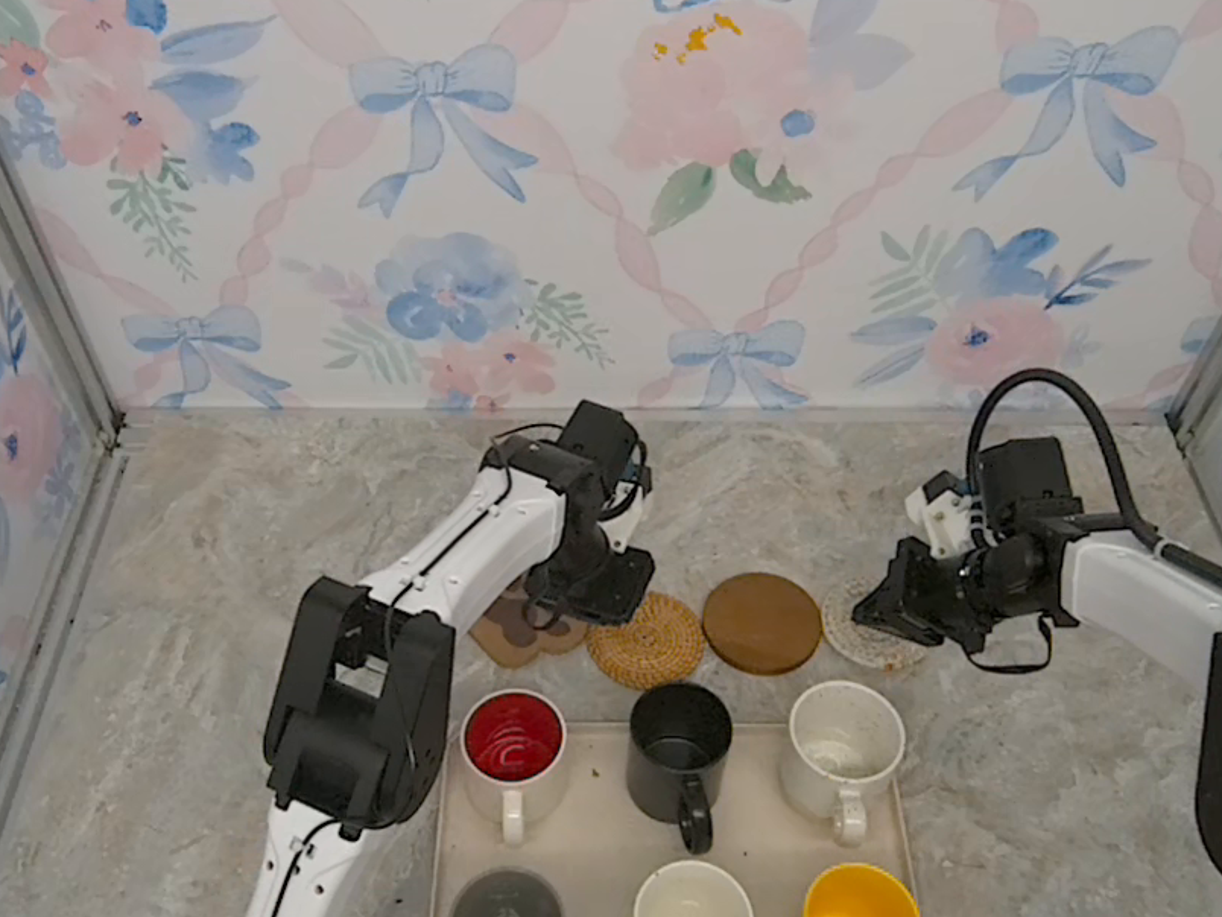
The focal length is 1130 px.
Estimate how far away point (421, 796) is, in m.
0.67
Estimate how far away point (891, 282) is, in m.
1.14
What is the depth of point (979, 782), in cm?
96.5
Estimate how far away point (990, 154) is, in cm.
102.7
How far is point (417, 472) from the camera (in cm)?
118.2
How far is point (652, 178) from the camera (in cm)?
105.0
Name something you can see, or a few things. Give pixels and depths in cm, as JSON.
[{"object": "plain round wooden coaster", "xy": [759, 624], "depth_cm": 105.9}, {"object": "cream white mug", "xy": [847, 745], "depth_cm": 96.1}, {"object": "beige serving tray", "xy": [595, 850], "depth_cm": 92.4}, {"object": "black mug", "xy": [678, 744], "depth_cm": 96.3}, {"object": "white mug red inside", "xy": [512, 745], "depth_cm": 95.3}]
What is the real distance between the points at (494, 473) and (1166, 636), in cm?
43.1
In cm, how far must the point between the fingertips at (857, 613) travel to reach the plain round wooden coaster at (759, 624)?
9.9
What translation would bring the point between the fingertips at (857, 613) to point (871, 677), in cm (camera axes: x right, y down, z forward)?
1.9, 6.0, 2.7
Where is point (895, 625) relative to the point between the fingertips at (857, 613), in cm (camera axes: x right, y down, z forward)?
1.2, 0.4, -7.9
